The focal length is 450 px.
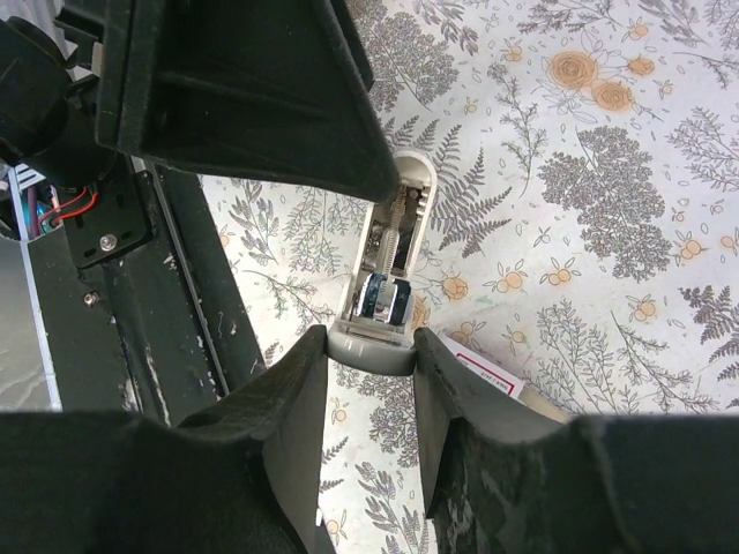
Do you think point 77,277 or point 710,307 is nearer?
point 710,307

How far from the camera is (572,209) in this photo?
0.35 meters

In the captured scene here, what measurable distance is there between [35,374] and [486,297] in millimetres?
363

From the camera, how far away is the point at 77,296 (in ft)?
1.23

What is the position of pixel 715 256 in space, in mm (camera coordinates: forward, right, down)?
(324, 248, -18)

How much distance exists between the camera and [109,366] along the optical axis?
13.88 inches

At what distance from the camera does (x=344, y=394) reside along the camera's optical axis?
328 mm

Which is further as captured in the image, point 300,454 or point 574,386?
point 574,386

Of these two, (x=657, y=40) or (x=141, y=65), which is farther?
(x=657, y=40)

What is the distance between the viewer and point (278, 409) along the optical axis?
8.2cm

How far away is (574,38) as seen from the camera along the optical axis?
0.39 metres

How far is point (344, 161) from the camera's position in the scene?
0.445 feet

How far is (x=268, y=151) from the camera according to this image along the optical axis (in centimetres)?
13.0

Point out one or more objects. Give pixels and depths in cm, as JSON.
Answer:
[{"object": "light-grey plastic stapler", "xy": [387, 247], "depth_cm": 15.5}]

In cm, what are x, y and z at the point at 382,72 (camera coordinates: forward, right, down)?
(40.8, 0.8, -19.1)

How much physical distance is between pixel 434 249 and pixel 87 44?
0.27m

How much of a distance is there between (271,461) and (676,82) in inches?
17.37

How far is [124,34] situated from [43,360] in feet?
1.20
